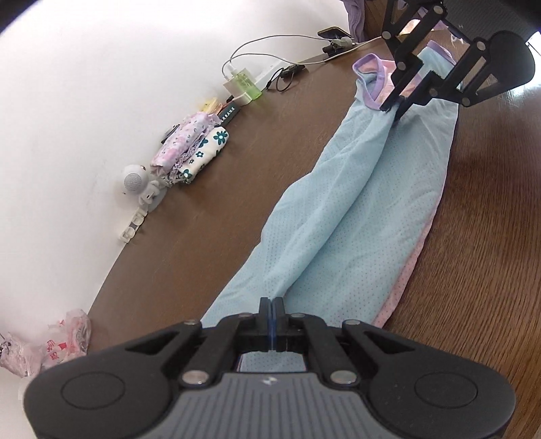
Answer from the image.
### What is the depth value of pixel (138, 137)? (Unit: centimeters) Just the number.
57.9

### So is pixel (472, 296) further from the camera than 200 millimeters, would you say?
No.

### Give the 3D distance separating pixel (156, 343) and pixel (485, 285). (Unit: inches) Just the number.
6.5

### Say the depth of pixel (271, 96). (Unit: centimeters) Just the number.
52.4

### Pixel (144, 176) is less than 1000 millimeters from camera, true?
Yes.

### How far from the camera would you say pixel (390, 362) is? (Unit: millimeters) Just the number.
60

